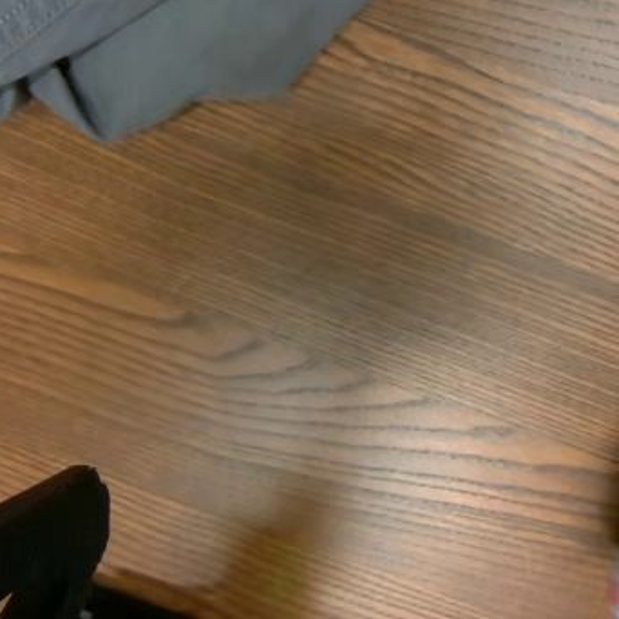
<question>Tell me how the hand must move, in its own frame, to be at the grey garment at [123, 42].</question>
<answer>Left: 0.094 m, then up: 0.061 m, then forward: 0.154 m</answer>
